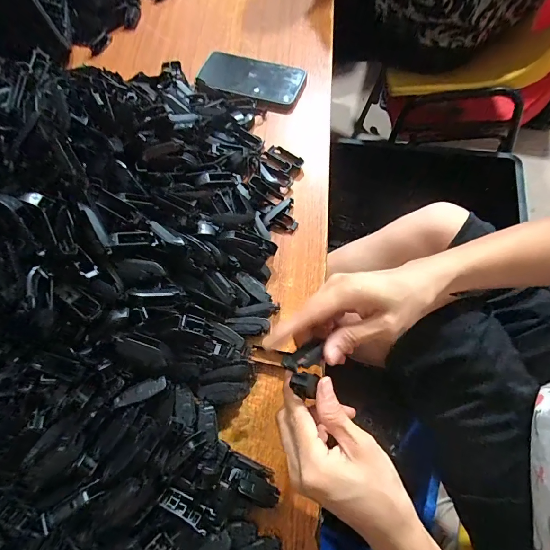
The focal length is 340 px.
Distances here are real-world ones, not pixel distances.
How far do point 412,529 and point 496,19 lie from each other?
0.884 meters

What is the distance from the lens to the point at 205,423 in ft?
1.040

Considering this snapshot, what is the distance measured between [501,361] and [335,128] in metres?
1.108

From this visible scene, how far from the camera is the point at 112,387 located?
0.309 meters

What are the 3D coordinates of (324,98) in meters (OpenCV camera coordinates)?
(0.073, -0.259, 0.501)

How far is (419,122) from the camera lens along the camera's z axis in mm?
791

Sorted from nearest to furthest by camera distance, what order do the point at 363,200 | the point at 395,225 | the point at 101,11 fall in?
the point at 395,225
the point at 101,11
the point at 363,200

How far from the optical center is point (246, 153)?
17.63 inches

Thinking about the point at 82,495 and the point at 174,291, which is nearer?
the point at 82,495

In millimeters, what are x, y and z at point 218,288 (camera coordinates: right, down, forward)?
(-62, 15, 375)

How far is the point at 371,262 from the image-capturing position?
491 millimetres

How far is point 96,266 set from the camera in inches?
12.65

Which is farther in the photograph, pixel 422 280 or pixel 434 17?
pixel 434 17

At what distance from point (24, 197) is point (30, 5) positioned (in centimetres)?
38.8

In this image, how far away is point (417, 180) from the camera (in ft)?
2.851

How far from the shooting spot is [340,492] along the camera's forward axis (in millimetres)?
221

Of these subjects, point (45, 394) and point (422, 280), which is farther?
point (45, 394)

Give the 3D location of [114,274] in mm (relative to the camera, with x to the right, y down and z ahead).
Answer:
(-152, 0, 323)

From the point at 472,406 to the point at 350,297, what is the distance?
0.569 ft

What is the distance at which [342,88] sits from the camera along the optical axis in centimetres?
124.1

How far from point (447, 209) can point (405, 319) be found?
0.935ft

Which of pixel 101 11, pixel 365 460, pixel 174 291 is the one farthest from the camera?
pixel 101 11

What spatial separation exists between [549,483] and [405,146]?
747mm
